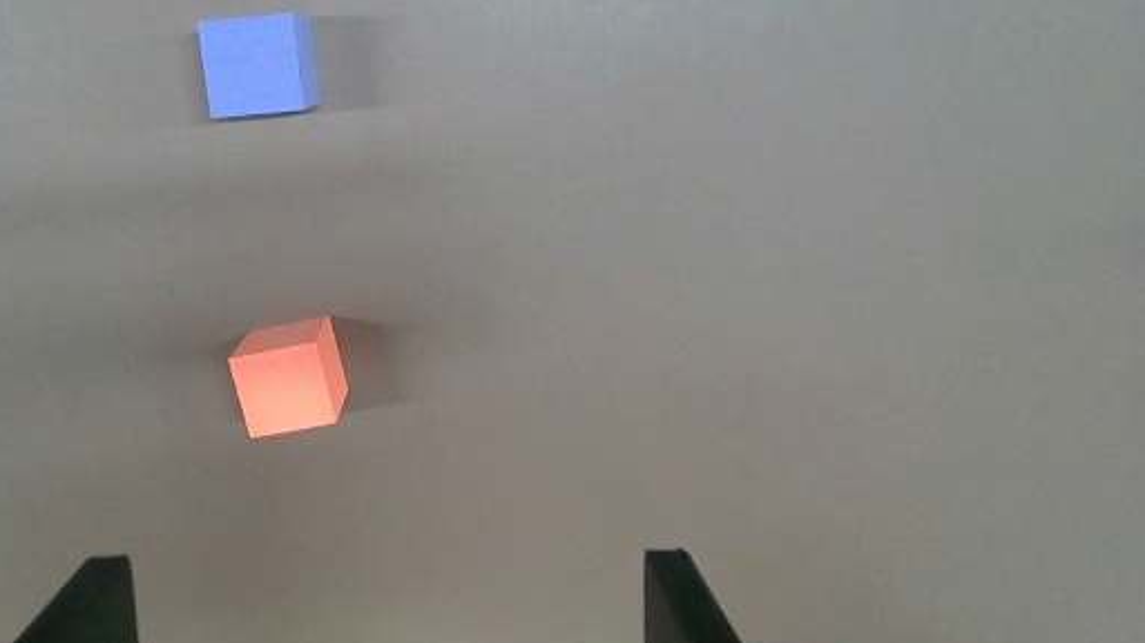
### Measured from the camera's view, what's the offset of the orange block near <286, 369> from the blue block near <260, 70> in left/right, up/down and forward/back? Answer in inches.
right 0.3; down 7.6; forward 2.1

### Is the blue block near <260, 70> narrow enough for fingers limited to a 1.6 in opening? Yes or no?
No

